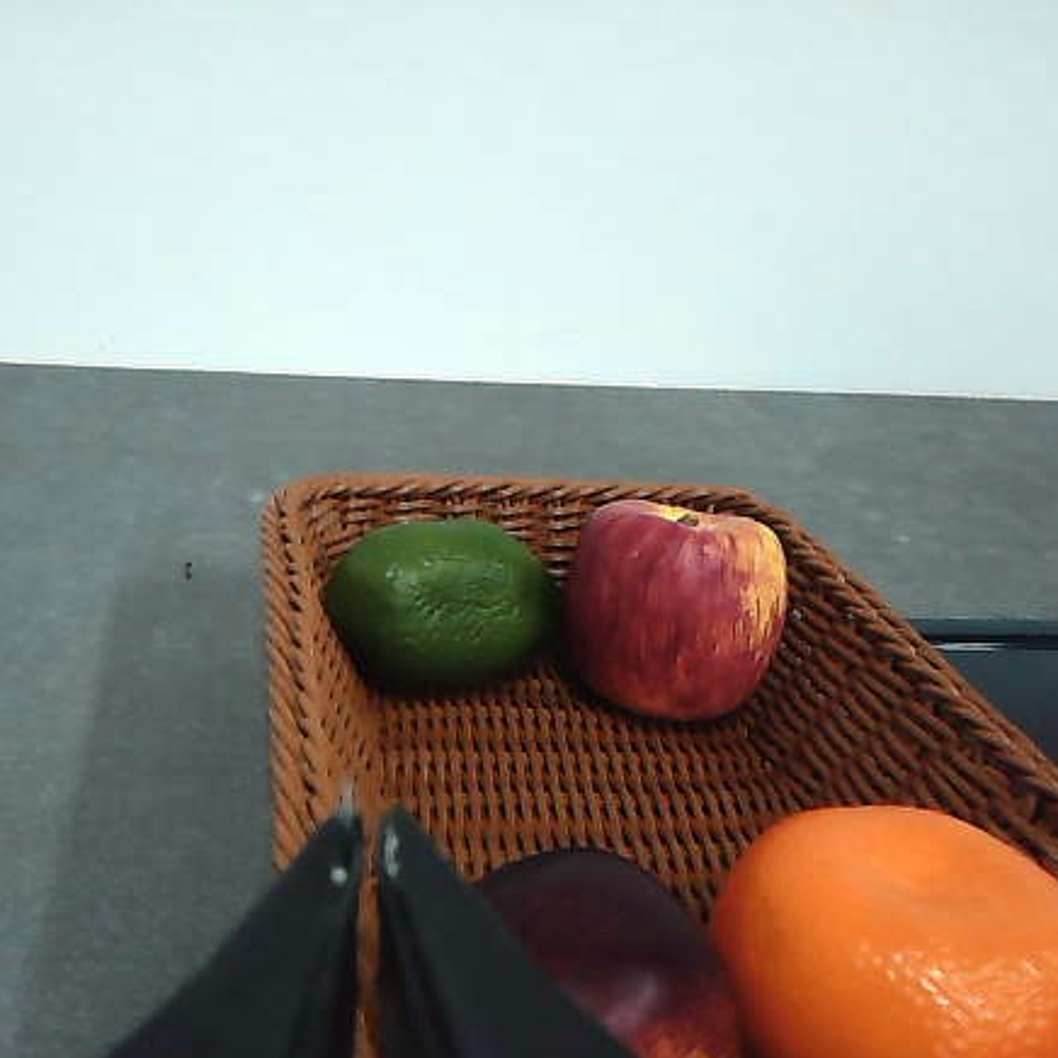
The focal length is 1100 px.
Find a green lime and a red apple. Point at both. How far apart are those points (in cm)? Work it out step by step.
Green lime: at (435, 605), depth ≈ 35.4 cm
Red apple: at (678, 595), depth ≈ 34.1 cm
Offset in the image plane ≈ 7.4 cm
Depth offset = 35.4 − 34.1 = 1.3 cm
Total distance = √(offset in the image plane² + depth offset²) = √(7.4² + 1.3²) = 7.5 cm
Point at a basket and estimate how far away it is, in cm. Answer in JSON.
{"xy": [522, 765], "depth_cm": 35.0}
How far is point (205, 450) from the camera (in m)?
0.600
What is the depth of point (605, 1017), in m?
0.196
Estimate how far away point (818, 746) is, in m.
0.345
